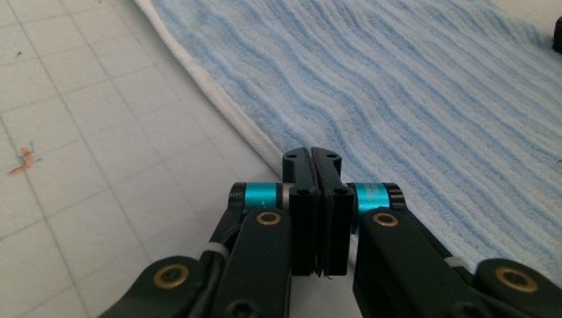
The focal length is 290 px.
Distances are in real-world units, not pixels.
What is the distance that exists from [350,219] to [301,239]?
0.048ft

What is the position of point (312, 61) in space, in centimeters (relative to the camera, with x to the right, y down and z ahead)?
(1.7, -5.4, 15.8)

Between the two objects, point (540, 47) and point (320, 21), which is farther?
point (540, 47)

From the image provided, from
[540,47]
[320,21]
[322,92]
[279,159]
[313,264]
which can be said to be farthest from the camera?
[540,47]

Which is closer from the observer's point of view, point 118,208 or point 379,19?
point 118,208

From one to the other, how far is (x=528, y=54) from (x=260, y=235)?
26.5 centimetres

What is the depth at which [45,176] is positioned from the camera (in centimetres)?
9.8

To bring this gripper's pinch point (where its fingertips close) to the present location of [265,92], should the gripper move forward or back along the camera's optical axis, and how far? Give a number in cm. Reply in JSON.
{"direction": "forward", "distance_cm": 2.7}

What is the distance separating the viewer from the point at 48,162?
101 millimetres

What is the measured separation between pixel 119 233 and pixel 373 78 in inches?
5.63

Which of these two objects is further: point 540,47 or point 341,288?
point 540,47

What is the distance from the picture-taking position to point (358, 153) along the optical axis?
0.437 ft

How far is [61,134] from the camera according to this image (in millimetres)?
107

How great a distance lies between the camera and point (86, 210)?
9.6 centimetres

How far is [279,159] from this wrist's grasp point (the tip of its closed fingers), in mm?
14

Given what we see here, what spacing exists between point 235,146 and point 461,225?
10.5 cm

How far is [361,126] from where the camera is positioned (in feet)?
0.466

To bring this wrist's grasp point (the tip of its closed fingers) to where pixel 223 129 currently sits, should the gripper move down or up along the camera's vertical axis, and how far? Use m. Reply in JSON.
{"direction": "up", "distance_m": 0.020}

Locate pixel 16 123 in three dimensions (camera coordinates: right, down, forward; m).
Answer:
(-0.098, -0.013, 0.105)

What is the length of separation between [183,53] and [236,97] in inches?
1.41

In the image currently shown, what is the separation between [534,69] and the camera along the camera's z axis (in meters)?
0.209

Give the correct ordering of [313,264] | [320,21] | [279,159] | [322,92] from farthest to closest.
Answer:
[320,21] → [322,92] → [279,159] → [313,264]

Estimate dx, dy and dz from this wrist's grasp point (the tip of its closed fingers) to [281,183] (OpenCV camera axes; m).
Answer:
(-0.009, 0.000, -0.027)

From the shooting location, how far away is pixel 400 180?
13.1cm

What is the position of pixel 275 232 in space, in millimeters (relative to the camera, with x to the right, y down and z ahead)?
(-1, 17, 67)

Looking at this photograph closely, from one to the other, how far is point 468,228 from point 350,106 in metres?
0.077

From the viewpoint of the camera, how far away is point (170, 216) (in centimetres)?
10.1
